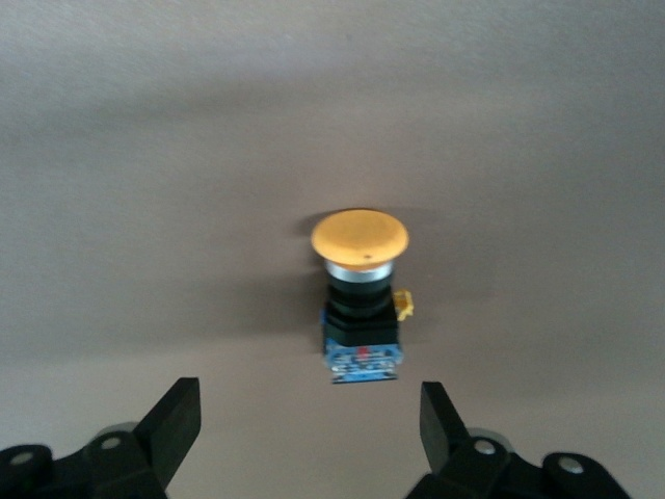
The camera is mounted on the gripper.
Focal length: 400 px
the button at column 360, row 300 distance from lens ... 17 centimetres.
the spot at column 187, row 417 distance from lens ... 14 centimetres.
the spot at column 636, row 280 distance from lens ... 20 centimetres.
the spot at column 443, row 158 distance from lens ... 17 centimetres.
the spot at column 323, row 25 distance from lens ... 15 centimetres.
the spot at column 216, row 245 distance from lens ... 19 centimetres.
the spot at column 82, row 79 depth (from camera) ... 15 centimetres.
